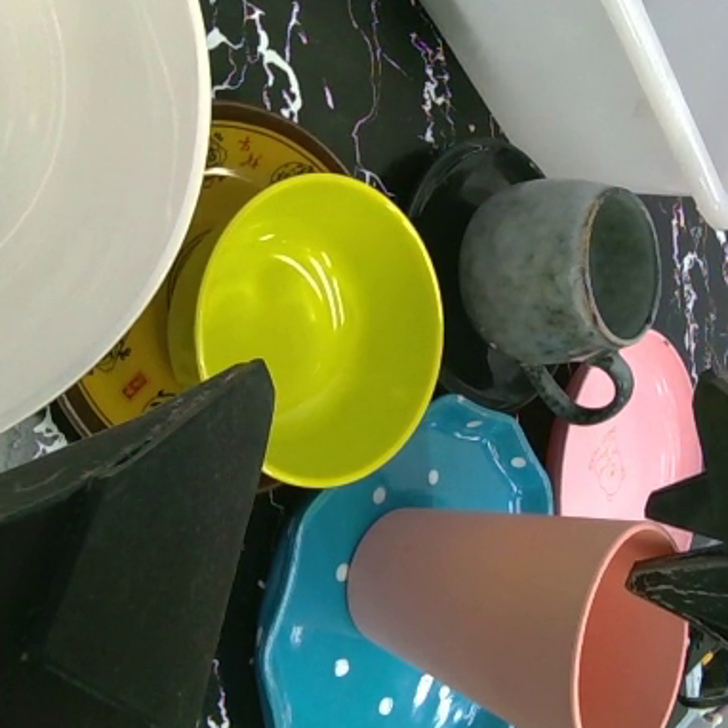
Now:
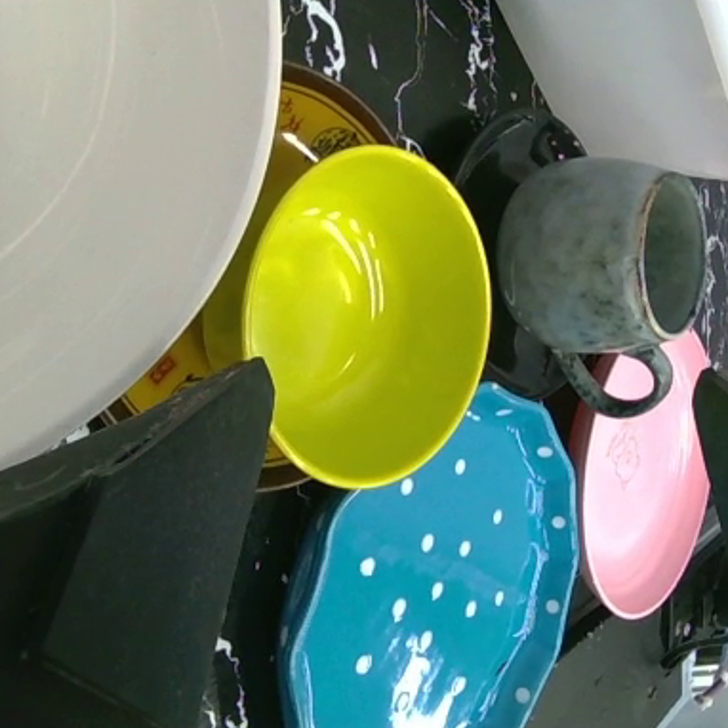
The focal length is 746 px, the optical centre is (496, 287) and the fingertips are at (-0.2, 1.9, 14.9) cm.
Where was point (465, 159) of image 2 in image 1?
[422, 185]
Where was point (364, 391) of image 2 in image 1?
[327, 400]
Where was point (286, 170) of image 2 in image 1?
[238, 200]
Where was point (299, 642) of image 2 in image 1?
[272, 644]
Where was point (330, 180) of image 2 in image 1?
[280, 206]
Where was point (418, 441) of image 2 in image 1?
[380, 442]
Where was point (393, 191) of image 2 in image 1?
[341, 214]
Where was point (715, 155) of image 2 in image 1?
[662, 171]
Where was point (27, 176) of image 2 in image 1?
out of view
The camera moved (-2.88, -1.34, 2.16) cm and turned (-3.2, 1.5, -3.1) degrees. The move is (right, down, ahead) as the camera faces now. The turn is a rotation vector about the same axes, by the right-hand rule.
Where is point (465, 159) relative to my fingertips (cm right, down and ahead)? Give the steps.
Same point in image 1: (422, 185)
Lens distortion: small
Without the rotation = (422, 185) rotated by (3.2, -1.5, 3.1) degrees = (408, 137)
Parallax in x = 408 − 465 = -57 px
Pixels from centre = 408 − 496 = -88 px
Depth = (focal length × move right − pixels from centre × move ahead) / parallax = (746 × (-2.88) − (-88) × 2.16) / (-57) = (-2148.48 − (-190.08)) / (-57) = -1958.4 / (-57) = 34.4 cm
Right of the camera = (x − centre x) × depth / focal length = (465 − 496) × 34.4 / 746 = -1.4 cm
Down from the camera = (y − centre y) × depth / focal length = (159 − 287) × 34.4 / 746 = -5.9 cm
From the fingertips = (right, down, depth) − fingertips = (-1.4, -5.9, 34.4) − (-0.2, 1.9, 14.9) = (-1.2, -7.8, 19.5) cm
Would closing now pinch that exact spot? no
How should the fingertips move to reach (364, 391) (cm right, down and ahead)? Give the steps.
Same point in image 1: (327, 400)
Lens distortion: small
Without the rotation = (327, 400) rotated by (3.2, -1.5, 3.1) degrees = (303, 348)
Parallax in x = 303 − 364 = -61 px
Pixels from centre = 303 − 496 = -193 px
Depth = (focal length × move right − pixels from centre × move ahead) / parallax = (746 × (-2.88) − (-193) × 2.16) / (-61) = (-2148.48 − (-416.88)) / (-61) = -1731.6 / (-61) = 28.4 cm
Right of the camera = (x − centre x) × depth / focal length = (364 − 496) × 28.4 / 746 = -5.0 cm
Down from the camera = (y − centre y) × depth / focal length = (391 − 287) × 28.4 / 746 = 4.0 cm
From the fingertips = (right, down, depth) − fingertips = (-5.0, 4.0, 28.4) − (-0.2, 1.9, 14.9) = (-4.8, 2.1, 13.5) cm
Would closing now pinch that exact spot? no
